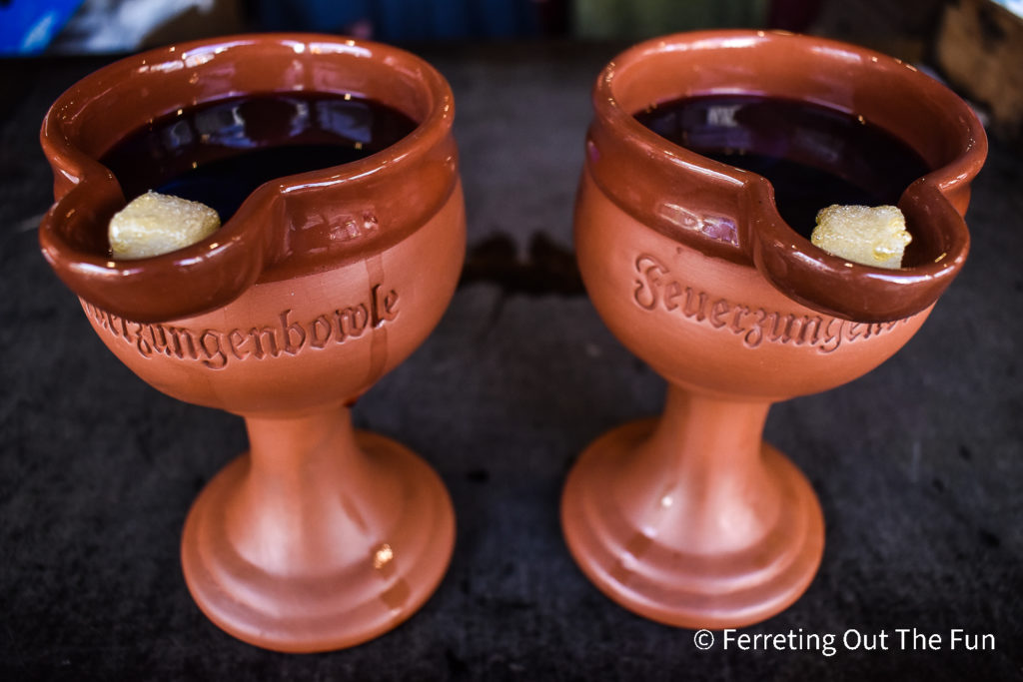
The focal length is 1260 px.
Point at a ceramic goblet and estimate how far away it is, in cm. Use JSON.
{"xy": [281, 332], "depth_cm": 28.5}
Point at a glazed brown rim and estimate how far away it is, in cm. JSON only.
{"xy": [236, 240], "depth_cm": 25.1}
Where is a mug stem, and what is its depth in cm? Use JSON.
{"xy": [317, 536], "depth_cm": 35.3}
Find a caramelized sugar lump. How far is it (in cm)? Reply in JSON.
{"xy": [160, 226], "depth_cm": 26.0}
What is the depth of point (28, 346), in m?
0.441
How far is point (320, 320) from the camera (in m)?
0.287
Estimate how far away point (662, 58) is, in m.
0.329
